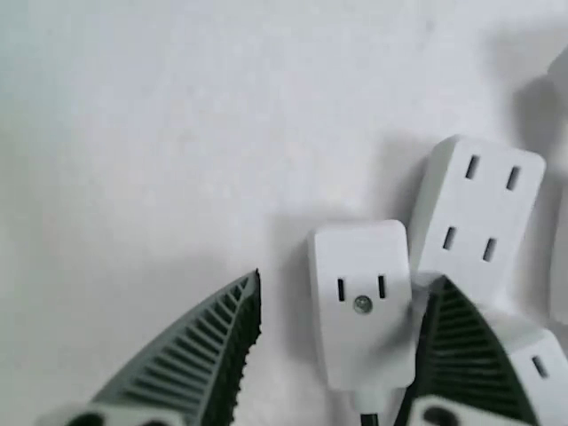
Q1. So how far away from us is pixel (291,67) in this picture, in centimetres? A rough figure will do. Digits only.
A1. 14

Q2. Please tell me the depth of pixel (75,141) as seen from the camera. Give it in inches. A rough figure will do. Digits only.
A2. 6

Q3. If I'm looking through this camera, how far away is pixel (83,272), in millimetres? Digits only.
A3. 143

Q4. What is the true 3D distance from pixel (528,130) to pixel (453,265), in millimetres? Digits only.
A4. 56

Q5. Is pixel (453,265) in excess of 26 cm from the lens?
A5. No.

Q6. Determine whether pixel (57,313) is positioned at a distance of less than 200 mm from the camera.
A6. Yes.

